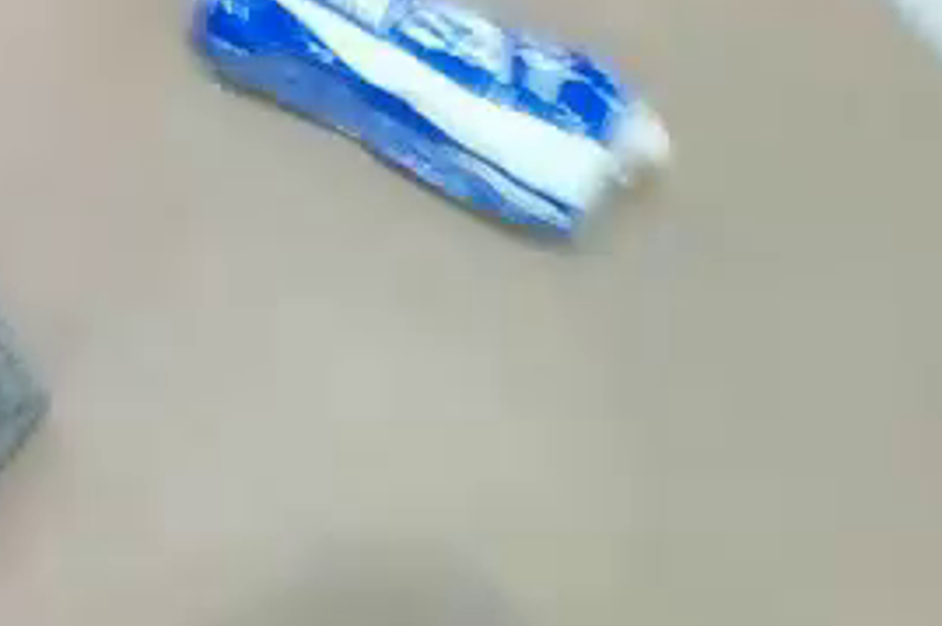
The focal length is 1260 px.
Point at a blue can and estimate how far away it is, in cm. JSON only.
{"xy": [421, 113], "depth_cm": 35.1}
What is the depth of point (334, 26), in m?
0.35
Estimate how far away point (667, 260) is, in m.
0.40
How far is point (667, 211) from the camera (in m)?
0.40
